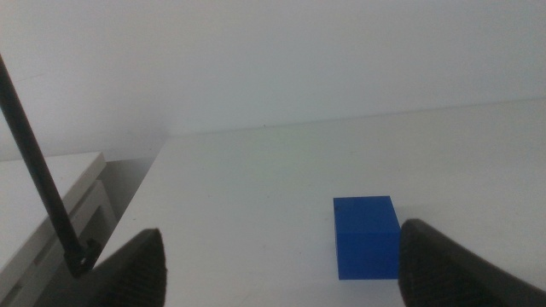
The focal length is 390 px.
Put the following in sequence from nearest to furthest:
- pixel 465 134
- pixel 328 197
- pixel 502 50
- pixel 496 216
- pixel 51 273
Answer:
pixel 496 216, pixel 328 197, pixel 51 273, pixel 465 134, pixel 502 50

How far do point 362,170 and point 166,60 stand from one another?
34.6 cm

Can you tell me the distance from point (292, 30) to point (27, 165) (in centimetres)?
38.7

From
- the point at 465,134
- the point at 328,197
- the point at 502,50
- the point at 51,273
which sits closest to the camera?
the point at 328,197

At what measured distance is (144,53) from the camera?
59.9cm

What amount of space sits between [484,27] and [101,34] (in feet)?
1.870

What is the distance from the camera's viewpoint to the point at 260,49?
59.3 cm

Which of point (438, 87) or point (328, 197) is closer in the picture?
point (328, 197)

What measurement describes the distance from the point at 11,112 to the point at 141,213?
0.174m

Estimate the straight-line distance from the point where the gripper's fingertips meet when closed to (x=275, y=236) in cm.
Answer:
28.6

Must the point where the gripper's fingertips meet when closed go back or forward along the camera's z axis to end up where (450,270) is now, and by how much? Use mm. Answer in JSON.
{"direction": "back", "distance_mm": 31}

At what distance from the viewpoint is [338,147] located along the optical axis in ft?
1.835

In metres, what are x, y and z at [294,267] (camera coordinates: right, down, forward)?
(0.016, 0.103, 0.357)

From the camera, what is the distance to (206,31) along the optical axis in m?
0.582

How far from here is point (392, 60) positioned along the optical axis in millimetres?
598

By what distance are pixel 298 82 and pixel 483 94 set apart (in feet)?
0.974

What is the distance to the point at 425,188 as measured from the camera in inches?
17.31

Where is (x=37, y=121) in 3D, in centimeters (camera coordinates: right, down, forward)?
(-40.6, -5.8, 65.8)

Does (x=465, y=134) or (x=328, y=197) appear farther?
(x=465, y=134)

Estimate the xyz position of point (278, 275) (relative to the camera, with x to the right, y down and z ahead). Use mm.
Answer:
(1, 109, 351)

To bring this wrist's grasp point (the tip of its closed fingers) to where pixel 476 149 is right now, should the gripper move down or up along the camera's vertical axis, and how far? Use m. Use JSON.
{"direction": "up", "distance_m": 0.036}

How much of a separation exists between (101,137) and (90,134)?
1.9 centimetres

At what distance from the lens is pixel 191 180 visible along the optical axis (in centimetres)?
52.8

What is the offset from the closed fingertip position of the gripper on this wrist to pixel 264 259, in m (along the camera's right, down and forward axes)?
(-0.016, 0.072, 0.253)

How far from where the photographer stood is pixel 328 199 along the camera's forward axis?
44.4cm

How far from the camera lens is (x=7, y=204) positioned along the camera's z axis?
1.743 feet

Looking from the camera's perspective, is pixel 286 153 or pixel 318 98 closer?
pixel 286 153
